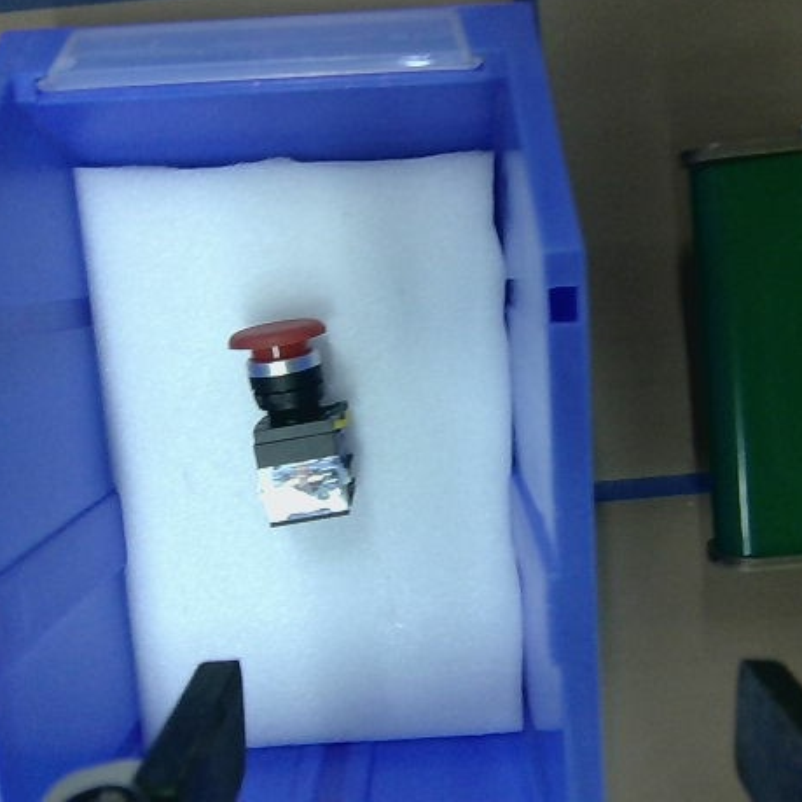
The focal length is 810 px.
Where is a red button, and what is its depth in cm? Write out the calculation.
Pixel: (276, 339)
Opposite edges: (229, 347), (319, 334)
Span in the image = sqrt((319 - 229)^2 + (347 - 334)^2) = 91 px
Real span ≈ 3.4 cm
Depth = focal length * real span / span in the image = 810 * 3.4 / 91 = 30.3 cm
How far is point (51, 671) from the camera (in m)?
0.290
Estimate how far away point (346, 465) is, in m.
0.324
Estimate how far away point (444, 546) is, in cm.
34.9
